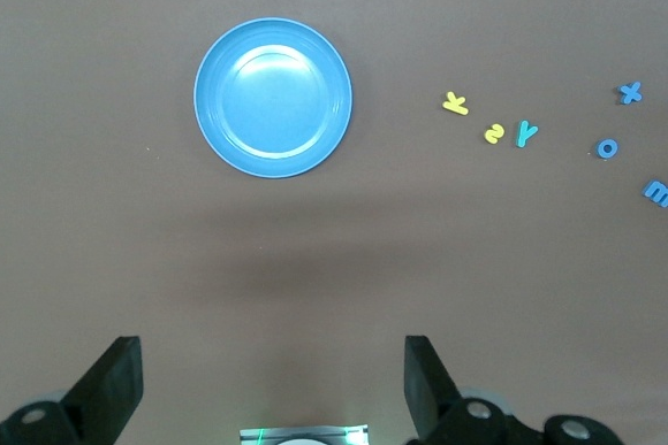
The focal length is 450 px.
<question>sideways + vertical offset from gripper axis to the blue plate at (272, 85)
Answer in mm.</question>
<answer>left: 30, up: 143</answer>
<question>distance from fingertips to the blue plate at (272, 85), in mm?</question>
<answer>445</answer>
